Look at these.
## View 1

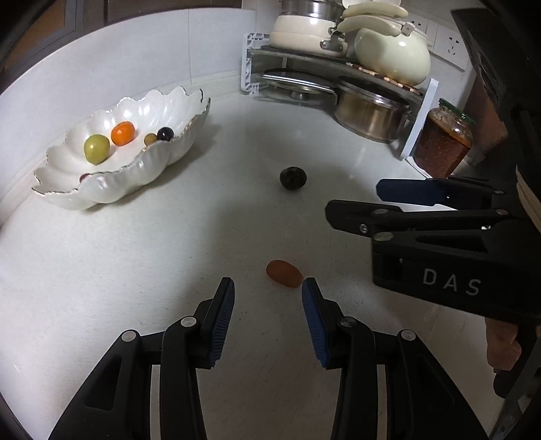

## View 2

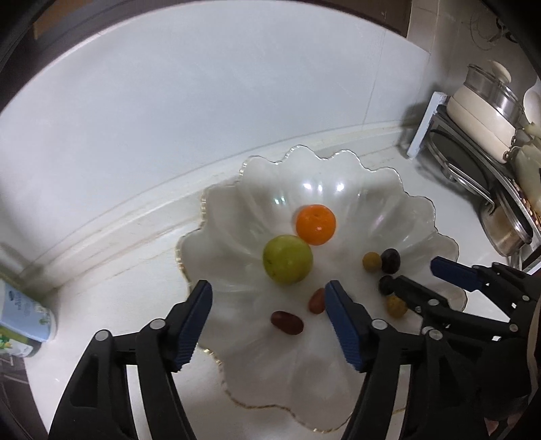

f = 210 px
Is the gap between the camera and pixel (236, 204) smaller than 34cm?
yes

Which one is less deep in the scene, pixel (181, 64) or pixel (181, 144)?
pixel (181, 64)

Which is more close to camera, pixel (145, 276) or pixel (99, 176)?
pixel (99, 176)

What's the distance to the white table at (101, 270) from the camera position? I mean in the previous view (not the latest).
14.9cm

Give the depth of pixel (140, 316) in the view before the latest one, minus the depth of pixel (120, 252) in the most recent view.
-9.8cm

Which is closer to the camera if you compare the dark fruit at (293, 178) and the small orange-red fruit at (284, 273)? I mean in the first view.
the small orange-red fruit

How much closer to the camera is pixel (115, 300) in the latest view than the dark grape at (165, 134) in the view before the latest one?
5.2cm

